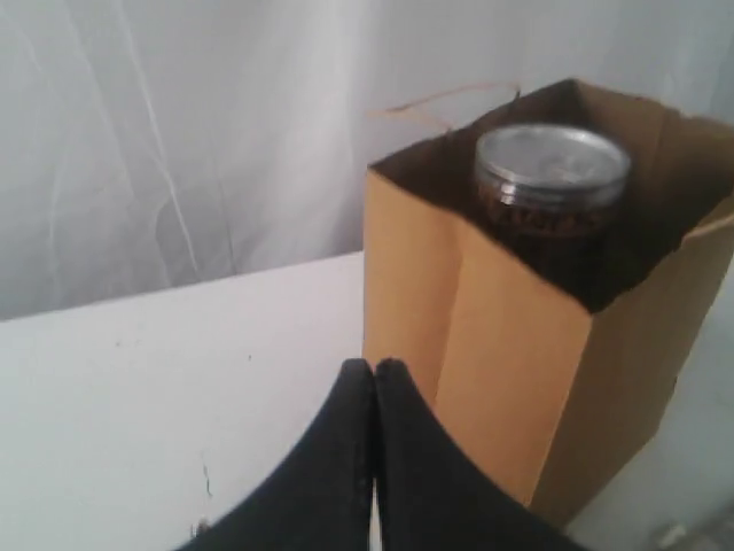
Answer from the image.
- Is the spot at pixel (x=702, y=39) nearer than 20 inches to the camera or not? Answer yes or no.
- No
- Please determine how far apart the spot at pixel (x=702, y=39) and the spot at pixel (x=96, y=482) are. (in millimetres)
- 880 millimetres
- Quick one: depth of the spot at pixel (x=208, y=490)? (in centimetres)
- 43.4 centimetres
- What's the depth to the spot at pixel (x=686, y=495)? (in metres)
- 0.432 metres
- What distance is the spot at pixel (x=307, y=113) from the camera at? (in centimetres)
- 67.8 centimetres
